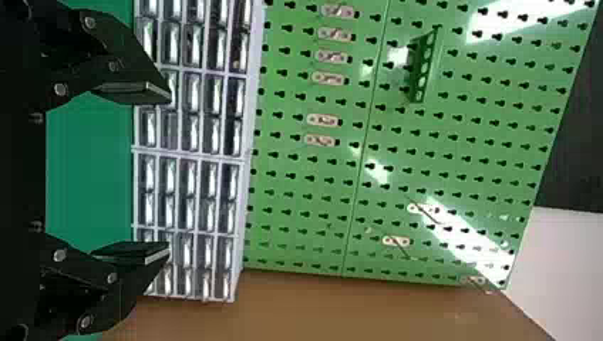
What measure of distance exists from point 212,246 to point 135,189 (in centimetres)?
20.5

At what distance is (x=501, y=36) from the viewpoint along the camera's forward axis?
2.487ft

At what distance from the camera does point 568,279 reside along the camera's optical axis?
1.080m

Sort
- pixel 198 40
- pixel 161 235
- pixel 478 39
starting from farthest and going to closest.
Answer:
1. pixel 478 39
2. pixel 161 235
3. pixel 198 40

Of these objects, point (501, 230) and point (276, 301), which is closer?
point (276, 301)

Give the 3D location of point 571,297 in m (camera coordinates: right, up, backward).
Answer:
(0.967, -0.450, -1.097)

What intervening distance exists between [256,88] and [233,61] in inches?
5.49

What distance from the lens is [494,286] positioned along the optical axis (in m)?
0.950

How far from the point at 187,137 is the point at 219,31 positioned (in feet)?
0.718

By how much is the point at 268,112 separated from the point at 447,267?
693 millimetres

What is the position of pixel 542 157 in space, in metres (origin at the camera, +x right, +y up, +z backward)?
(0.659, 0.045, -0.836)

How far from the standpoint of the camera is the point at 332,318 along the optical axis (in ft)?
2.528

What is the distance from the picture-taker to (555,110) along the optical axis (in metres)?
0.821

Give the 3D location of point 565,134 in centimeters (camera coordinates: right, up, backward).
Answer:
(80.8, 12.1, -93.5)

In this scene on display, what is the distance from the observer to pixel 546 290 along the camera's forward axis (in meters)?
1.088

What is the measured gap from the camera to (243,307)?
77.5 centimetres

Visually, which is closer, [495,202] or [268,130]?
[268,130]

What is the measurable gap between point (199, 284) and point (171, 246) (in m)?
0.115

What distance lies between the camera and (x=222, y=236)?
69.8 cm

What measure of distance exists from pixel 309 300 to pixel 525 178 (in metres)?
0.690

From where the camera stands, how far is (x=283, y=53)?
77.6cm

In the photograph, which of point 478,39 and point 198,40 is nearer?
point 198,40

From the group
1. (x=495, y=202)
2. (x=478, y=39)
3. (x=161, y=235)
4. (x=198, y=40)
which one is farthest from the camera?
(x=495, y=202)
